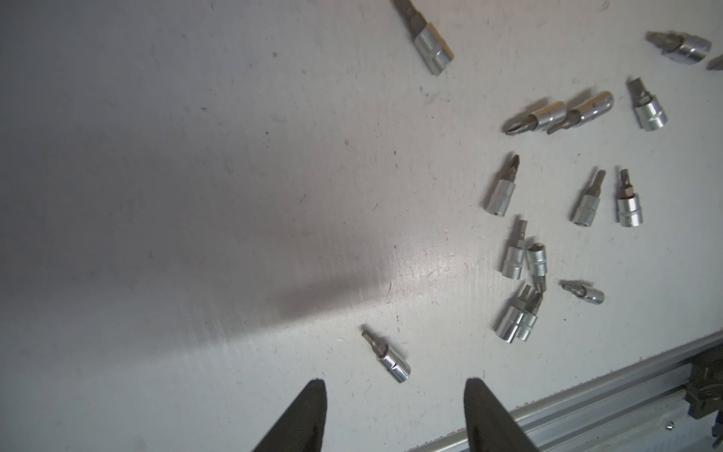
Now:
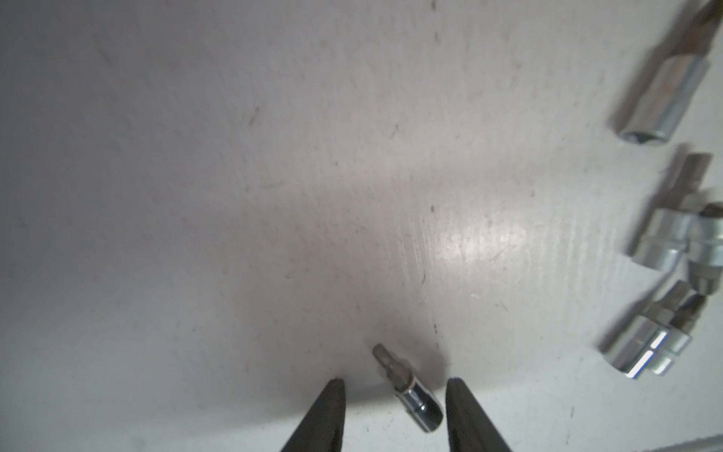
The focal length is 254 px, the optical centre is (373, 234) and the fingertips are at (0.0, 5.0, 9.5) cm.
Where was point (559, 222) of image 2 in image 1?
[462, 253]
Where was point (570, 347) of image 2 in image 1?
[477, 328]
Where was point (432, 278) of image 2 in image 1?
[395, 286]
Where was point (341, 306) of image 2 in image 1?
[342, 305]
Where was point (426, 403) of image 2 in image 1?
[398, 364]
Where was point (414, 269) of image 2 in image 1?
[384, 281]
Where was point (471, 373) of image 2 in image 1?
[420, 348]
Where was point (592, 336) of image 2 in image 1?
[488, 321]
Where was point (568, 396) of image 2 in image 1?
[479, 362]
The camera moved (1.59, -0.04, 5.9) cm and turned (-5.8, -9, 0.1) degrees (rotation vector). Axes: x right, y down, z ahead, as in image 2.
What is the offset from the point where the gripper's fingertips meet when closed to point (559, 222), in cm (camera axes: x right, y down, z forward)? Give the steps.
In image 1: (462, 253)
Lens distortion: small
Corrected for the turn = (462, 253) rotated by (5.8, 9, -0.1) degrees = (510, 227)
Parallax in x = 510 - 559 = -49 px
Pixels from centre = 510 - 373 = 137 px
Depth = (focal length * move right - pixels from centre * move ahead) / parallax = (254 * 1.59 - 137 * 5.9) / (-49) = (403.86 - 808.3) / (-49) = -404.44 / (-49) = 8.3 cm
Right of the camera = (x - centre x) * depth / focal length = (559 - 373) * 8.3 / 254 = 6.1 cm
Down from the camera = (y - centre y) * depth / focal length = (222 - 234) * 8.3 / 254 = -0.4 cm
Offset = (right, down, depth) - fingertips = (6.1, -0.4, 8.3) - (0.0, 5.0, 9.5) = (6.1, -5.4, -1.2) cm
Would closing now pinch that exact spot? no
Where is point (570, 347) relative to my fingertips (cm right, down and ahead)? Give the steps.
In image 1: (477, 328)
Lens distortion: small
Corrected for the turn = (477, 328) rotated by (5.8, 9, -0.1) degrees = (523, 306)
Parallax in x = 523 - 570 = -47 px
Pixels from centre = 523 - 373 = 150 px
Depth = (focal length * move right - pixels from centre * move ahead) / parallax = (254 * 1.59 - 150 * 5.9) / (-47) = (403.86 - 885) / (-47) = -481.14 / (-47) = 10.2 cm
Right of the camera ≈ 7.9 cm
Down from the camera ≈ 4.2 cm
Offset = (right, down, depth) - fingertips = (7.9, 4.2, 10.2) - (0.0, 5.0, 9.5) = (7.9, -0.8, 0.7) cm
Would closing now pinch that exact spot? no
